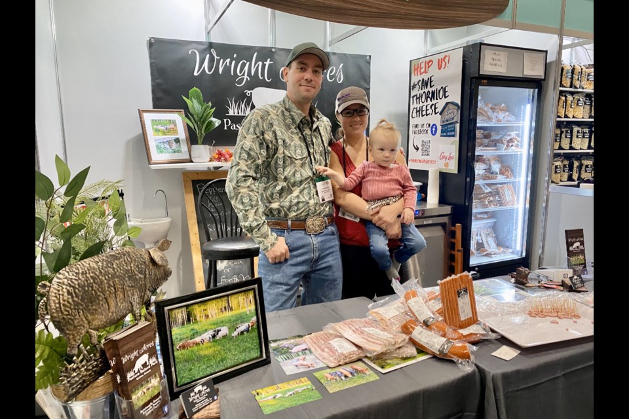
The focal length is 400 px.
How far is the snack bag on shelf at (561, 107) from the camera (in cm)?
441.4
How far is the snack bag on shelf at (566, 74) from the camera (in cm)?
440.6
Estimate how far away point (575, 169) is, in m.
4.703
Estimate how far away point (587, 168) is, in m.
4.723
